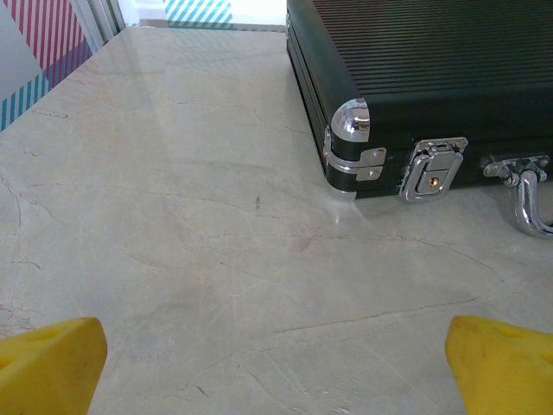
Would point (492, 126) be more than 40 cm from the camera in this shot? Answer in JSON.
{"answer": false}
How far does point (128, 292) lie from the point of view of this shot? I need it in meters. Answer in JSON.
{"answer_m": 0.172}
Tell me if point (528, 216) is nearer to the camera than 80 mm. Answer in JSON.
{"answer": false}
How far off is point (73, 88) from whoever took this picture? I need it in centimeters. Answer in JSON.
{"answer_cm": 31.6}
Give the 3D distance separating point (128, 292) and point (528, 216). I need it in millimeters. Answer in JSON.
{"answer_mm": 215}
